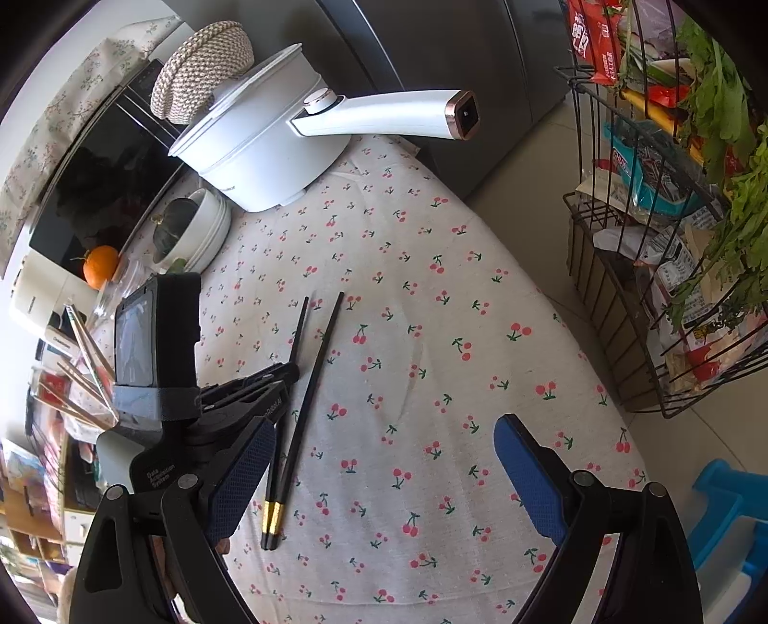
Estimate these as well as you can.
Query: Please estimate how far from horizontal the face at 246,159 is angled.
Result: around 87 deg
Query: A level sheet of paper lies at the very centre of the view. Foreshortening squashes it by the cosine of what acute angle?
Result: around 36 deg
